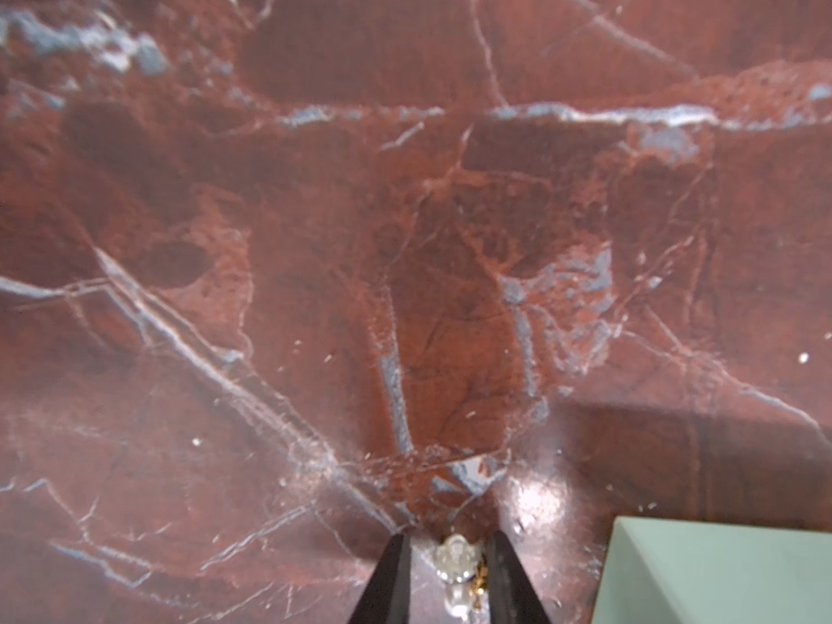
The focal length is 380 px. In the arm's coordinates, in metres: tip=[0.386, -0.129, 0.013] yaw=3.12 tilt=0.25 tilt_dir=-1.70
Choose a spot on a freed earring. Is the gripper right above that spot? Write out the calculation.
Freed earring: at (457, 565)
Going straight down, the gripper lands at: (449, 554)
Gap right in the image ≈ 0.002 m
Gap up in the image ≈ -0.001 m
Image right, in the arm's axes = (cos(yaw), sin(yaw)) = (cos(3.12), sin(3.12)) = (-1.000, 0.022)
Image up, in the arm's axes = (-sin(yaw), cos(yaw)) = (-0.022, -1.000)
Move = gap right × image right + gap up × image up = 0.002 × (-1.000, 0.022) + (-0.001) × (-0.022, -1.000) = (-0.002, 0.001) m
Target = tip + move = (0.386, -0.129) + (-0.002, 0.001) = (0.384, -0.128) m
Distance to move = √((-0.002)² + 0.001²) = 0.002 m
Lined up (within 0.02 m)? 0.002 < 0.02, so yes
